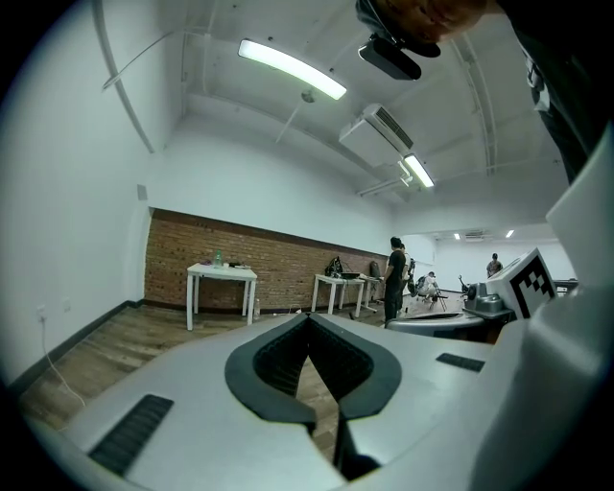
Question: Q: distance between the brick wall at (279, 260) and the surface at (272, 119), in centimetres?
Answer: 237 cm

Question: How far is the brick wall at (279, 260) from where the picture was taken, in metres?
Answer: 2.47 m

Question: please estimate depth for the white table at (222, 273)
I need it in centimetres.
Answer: 151 cm

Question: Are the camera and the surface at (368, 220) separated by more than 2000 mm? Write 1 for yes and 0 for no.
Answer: 1

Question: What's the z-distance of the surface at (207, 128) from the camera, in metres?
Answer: 1.72 m

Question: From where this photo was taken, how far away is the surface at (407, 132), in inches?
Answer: 74 in

